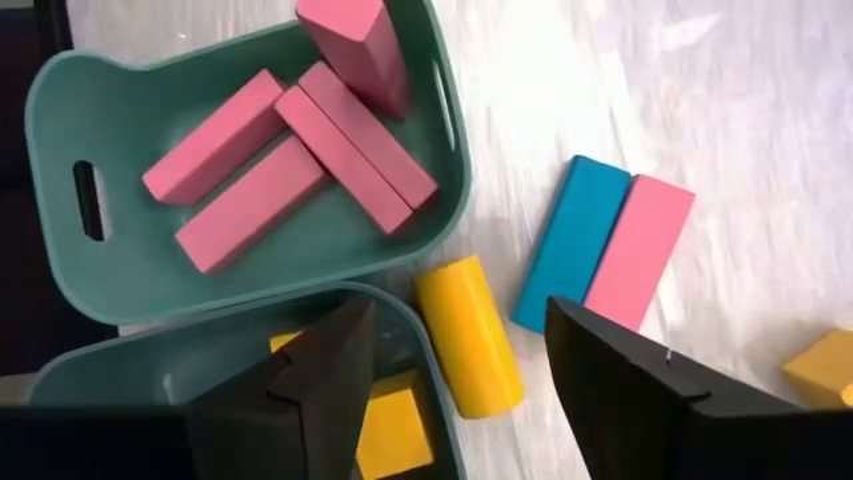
Input: how far to strafe and how far to raise or lower to aim at the blue block at column 584, row 212
[mm]
Output: I'd say 54 mm to the right and 3 mm up.
Input: how far to strafe and how far to raise or lower to aim at the pink block at column 244, row 124
[mm]
Output: I'd say 88 mm to the left and 37 mm up.
Input: How far ahead of the fingertips, along the approach axis, is the pink block at column 244, row 124, in mm?
Output: 94 mm more.
Input: State the distance between the gripper fingertips and the yellow cylinder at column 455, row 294. [mm]
Output: Estimated at 62 mm.
Input: Determine if the end effector, advanced 30 mm along its pointing direction, would still be short of the blue block at column 584, row 212. Write 1 for yes and 0 for no.
Output: 1
